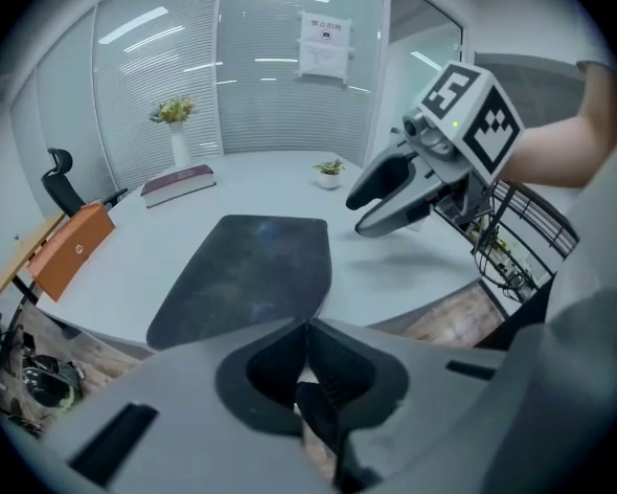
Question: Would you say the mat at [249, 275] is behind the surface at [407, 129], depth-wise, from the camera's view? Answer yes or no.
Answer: yes

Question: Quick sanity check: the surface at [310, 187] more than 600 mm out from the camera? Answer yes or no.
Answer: no

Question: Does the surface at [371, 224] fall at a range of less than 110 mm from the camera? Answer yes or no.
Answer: no

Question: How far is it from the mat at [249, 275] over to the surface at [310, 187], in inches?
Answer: Looks like 12.6 in.

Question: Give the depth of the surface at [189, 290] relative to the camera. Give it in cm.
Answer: I'd say 16.8 cm.

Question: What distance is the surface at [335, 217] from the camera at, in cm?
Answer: 31.7 cm.

